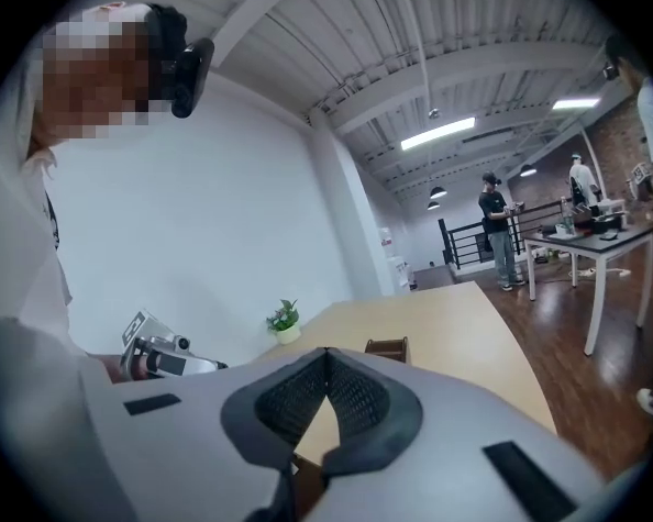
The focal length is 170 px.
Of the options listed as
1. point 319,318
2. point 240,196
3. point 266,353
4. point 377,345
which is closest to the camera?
point 377,345

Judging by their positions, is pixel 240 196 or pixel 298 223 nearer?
pixel 240 196

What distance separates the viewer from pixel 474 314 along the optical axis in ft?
1.55

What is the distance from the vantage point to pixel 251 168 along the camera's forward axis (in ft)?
3.11

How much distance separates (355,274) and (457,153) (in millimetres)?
4121

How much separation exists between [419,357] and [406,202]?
5.22 metres

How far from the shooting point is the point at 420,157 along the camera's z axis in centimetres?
327.4

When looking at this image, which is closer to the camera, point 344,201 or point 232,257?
point 232,257

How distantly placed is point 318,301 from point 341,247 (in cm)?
64.8

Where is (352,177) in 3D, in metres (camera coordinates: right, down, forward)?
(0.277, -0.906, 1.700)

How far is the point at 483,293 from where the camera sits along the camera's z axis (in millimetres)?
570

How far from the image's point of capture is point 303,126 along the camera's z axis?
4.825ft

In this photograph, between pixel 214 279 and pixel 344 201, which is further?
pixel 344 201

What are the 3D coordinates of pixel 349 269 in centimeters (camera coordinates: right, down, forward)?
(22.4, 8.8, 165.1)

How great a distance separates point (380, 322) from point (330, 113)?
233.3 centimetres

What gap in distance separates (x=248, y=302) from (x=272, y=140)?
124.8 centimetres

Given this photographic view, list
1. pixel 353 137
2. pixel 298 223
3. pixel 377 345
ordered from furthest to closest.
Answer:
pixel 353 137
pixel 298 223
pixel 377 345

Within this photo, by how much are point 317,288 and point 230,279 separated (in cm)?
62.8

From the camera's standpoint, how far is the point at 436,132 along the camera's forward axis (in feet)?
5.36

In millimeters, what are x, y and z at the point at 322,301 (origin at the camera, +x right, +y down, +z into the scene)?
(-29, 303, 1222)

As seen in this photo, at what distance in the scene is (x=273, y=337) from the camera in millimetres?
824

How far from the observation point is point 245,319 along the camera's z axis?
733 millimetres

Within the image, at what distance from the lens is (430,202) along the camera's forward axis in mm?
4320
